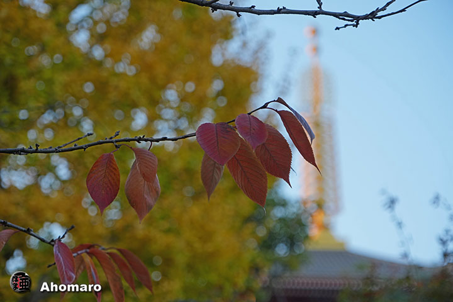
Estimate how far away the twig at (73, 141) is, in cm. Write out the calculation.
Endpoints: (56, 147), (93, 132)
Actual span ≈ 5.0 cm
Span in the image = √((93 − 56)² + (147 − 132)²) = 40 px
Focal length ≈ 1610 px
Distance = focal length × actual span / span in the image = 1610 × 5.0 / 40 = 201.2 cm
